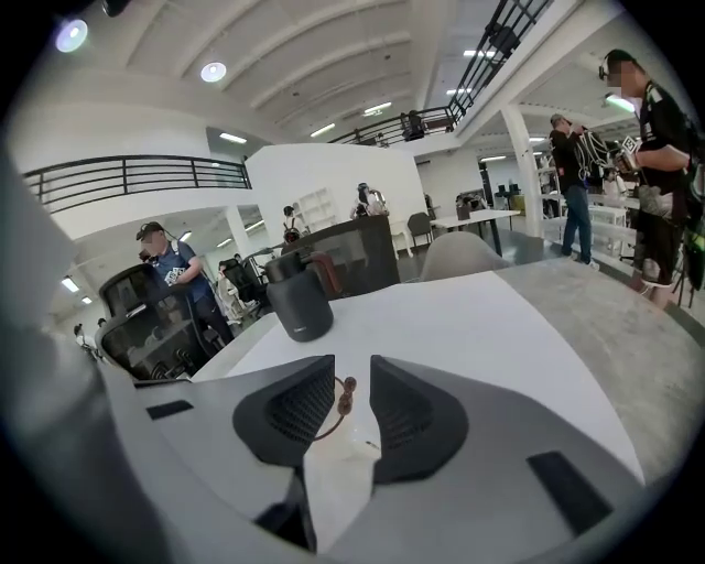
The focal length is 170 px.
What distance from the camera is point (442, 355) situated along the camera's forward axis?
0.764 feet

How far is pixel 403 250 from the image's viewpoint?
337.7 cm

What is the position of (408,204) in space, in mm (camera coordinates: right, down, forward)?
(1059, -1471, 3001)

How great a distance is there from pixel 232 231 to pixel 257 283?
1.508 meters

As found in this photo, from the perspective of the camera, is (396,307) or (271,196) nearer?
(396,307)

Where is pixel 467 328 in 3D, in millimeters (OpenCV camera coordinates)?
(205, 88, 259)

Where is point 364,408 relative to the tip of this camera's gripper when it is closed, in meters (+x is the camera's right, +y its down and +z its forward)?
(0.021, 0.119, 0.084)

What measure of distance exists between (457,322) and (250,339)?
58.7cm

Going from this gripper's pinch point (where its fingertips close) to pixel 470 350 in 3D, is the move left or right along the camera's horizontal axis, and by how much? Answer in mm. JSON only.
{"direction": "right", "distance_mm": 190}

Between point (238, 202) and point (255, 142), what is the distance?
305.1cm

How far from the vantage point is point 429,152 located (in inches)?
133.90

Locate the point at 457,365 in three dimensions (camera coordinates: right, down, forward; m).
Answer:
(0.152, 0.125, 0.205)

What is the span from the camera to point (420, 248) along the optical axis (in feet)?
10.884

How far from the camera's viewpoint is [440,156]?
3.679m

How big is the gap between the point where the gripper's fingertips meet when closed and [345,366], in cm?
19.9

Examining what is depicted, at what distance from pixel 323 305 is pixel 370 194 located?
8.615ft

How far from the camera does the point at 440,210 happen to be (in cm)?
426.0

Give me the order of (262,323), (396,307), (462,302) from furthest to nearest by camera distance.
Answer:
(262,323) → (396,307) → (462,302)

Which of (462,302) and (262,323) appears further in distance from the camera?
(262,323)

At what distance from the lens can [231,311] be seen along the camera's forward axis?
96.56 inches

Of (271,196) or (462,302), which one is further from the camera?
(271,196)

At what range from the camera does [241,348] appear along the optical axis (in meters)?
0.440

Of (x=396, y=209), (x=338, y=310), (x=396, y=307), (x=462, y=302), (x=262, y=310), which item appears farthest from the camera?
(x=396, y=209)

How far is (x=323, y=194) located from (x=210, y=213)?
2624 millimetres

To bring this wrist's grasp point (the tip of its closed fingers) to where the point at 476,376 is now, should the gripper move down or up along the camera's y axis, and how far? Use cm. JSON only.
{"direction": "down", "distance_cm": 7.8}

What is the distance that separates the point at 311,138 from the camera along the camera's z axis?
17.601ft

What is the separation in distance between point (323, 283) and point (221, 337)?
4.752 ft
